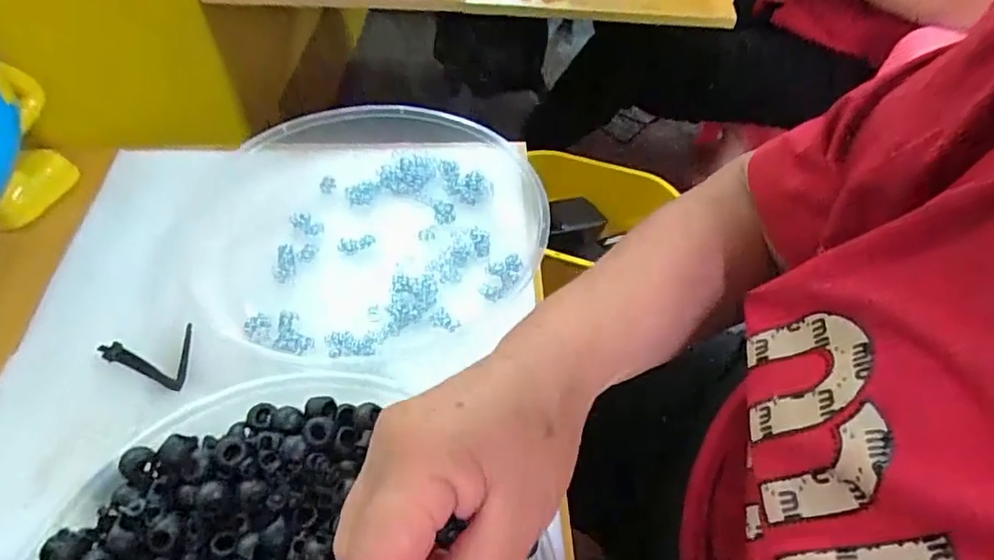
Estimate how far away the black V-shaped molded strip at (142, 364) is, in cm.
35.7
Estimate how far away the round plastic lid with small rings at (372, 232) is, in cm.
42.1
